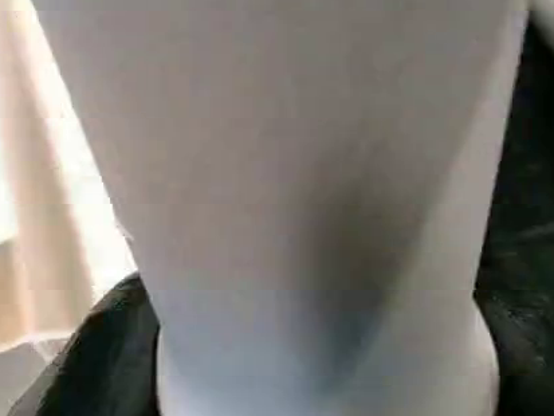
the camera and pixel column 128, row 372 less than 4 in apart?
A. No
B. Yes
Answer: B
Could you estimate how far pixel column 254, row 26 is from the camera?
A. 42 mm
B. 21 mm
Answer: A
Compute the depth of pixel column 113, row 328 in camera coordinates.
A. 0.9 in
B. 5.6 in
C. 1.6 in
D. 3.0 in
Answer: D
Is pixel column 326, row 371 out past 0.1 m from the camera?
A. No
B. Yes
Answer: A
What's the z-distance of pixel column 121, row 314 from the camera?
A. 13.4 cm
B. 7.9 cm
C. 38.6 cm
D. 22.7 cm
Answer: B
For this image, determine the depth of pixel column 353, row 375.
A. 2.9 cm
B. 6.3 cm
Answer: B
